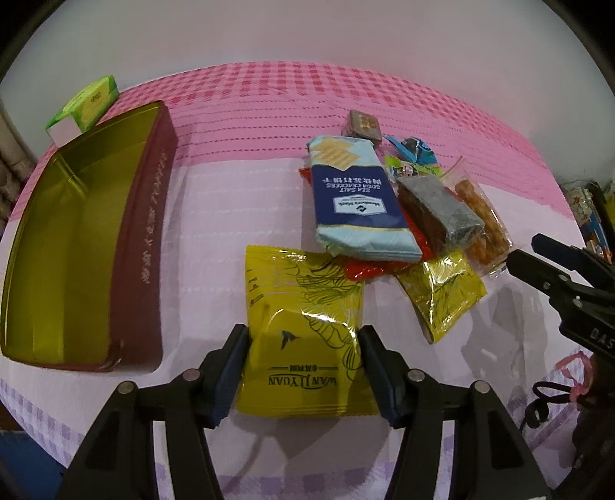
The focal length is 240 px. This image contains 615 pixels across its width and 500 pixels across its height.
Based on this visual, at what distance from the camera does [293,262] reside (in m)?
0.132

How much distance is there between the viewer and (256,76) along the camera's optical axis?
269mm

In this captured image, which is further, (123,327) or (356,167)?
(356,167)

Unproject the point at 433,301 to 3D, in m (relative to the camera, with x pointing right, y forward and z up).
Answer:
(0.085, 0.137, -0.024)

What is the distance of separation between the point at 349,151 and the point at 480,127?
35.9 centimetres

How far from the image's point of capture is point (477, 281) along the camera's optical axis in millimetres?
150

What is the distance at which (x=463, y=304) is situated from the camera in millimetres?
144

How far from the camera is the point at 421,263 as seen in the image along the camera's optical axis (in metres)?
0.142

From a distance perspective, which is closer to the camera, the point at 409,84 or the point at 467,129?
the point at 467,129

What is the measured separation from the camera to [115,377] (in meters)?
0.110

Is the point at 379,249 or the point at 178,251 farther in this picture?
the point at 178,251

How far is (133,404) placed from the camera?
52 mm

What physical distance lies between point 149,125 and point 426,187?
0.265 meters

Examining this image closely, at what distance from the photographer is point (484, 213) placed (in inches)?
5.77

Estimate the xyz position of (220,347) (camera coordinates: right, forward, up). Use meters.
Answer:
(-0.049, 0.129, -0.049)

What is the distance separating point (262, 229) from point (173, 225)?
70 mm

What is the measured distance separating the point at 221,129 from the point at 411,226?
20.5 centimetres

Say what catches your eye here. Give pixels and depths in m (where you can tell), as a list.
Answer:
- green box [87, 104]
- blue soda cracker pack [354, 200]: 0.131 m
- dark seaweed bar [438, 212]: 0.127 m
- open toffee tin [69, 246]
- red packet [365, 267]: 0.133 m
